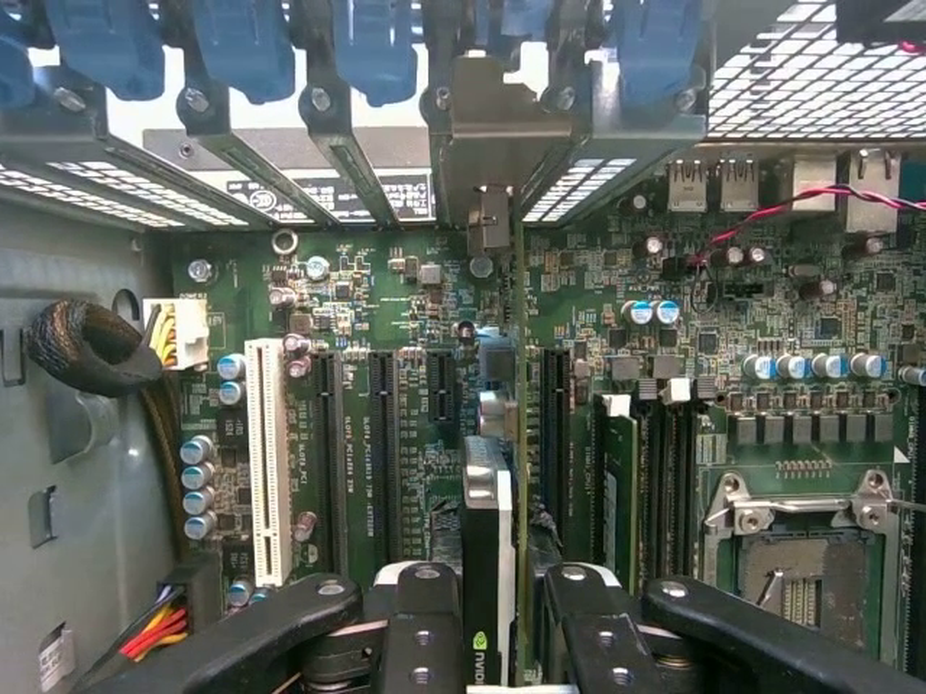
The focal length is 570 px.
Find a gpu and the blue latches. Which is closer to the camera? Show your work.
Gpu: at (489, 498), depth ≈ 13.0 cm
Blue latches: at (362, 42), depth ≈ 8.1 cm
Depths: 8.1 < 13.0
Closer: blue latches
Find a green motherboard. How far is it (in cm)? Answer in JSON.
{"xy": [392, 304], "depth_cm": 20.5}
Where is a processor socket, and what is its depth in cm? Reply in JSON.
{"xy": [795, 537], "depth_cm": 21.3}
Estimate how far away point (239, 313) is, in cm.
20.3
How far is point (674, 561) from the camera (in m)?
0.212
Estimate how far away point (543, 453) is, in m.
0.208
